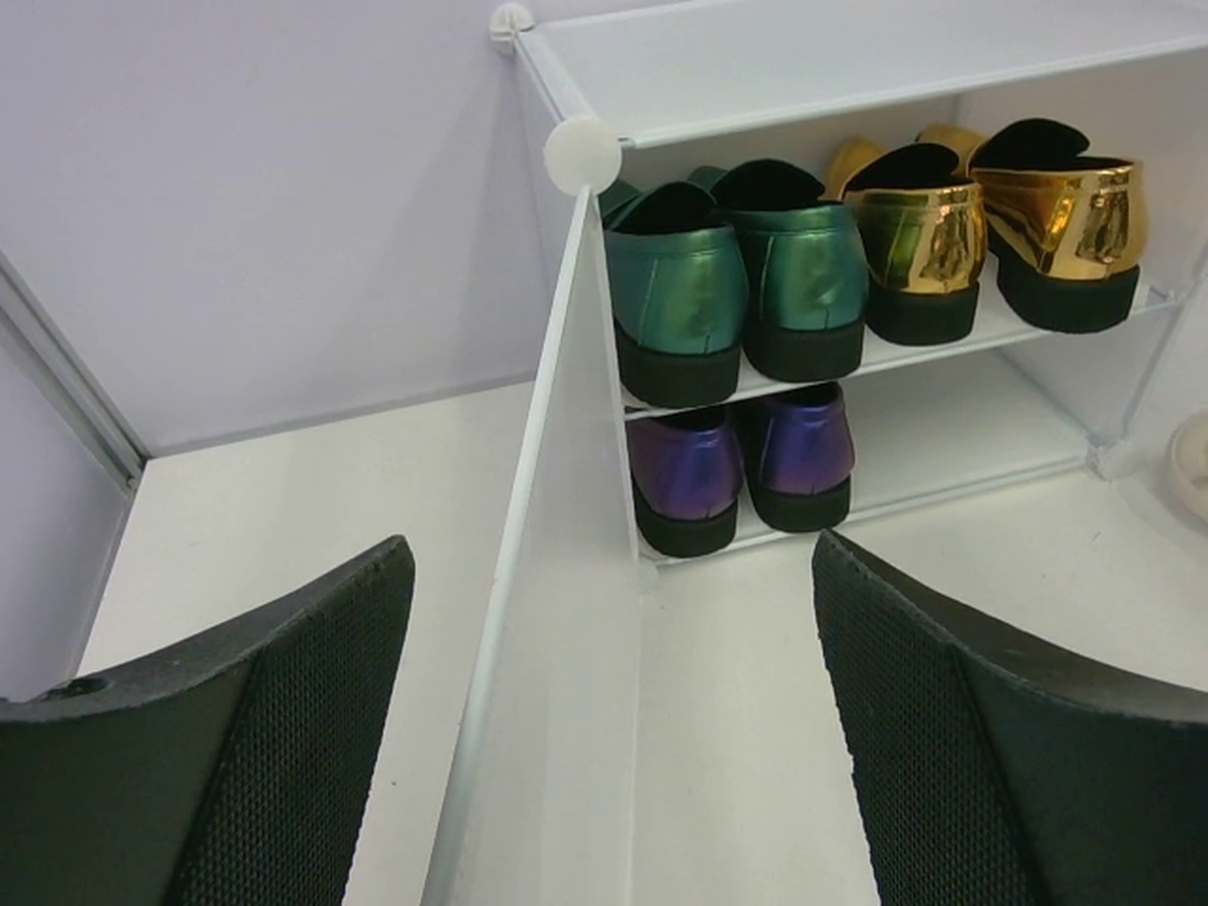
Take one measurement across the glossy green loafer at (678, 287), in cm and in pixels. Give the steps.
True size ≈ 14.4 cm
Edge pixels: (666, 184), (692, 407)
Size in pixels = √((692 - 666)² + (407 - 184)²) = 225 px
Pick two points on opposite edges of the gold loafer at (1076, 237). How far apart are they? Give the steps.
True size ≈ 15.3 cm
Edge pixels: (1015, 123), (1120, 319)
Size in pixels = √((1120 - 1015)² + (319 - 123)²) = 222 px
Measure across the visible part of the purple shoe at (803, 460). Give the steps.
True size ≈ 7.7 cm
Edge pixels: (747, 472), (853, 450)
Size in pixels = √((853 - 747)² + (472 - 450)²) = 108 px
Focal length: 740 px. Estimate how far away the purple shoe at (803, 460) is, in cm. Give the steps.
Depth = focal length × true size / size in pixels = 740 × 7.7 / 108 = 52.8 cm
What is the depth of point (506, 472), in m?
0.653
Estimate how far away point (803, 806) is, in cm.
43.6
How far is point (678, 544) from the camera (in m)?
0.538
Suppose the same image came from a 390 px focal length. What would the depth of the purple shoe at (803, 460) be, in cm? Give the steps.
Depth = focal length × true size / size in pixels = 390 × 7.7 / 108 = 27.8 cm
